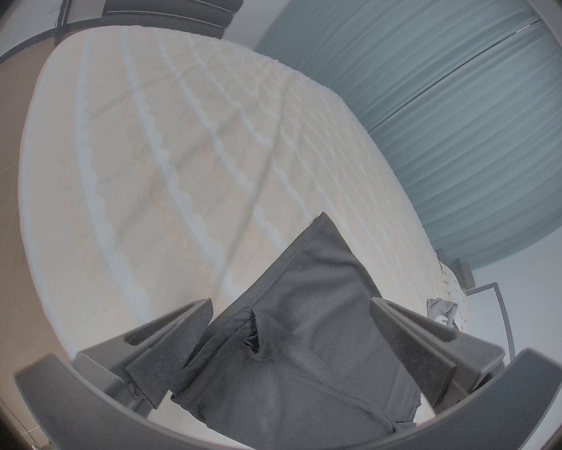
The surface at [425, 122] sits 96.3 cm from the camera.
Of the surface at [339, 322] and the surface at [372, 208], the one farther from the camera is the surface at [372, 208].
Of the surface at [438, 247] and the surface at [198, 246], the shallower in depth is the surface at [198, 246].
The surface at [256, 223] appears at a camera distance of 19.9 cm.
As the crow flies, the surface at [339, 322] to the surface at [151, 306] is 21.8 cm.
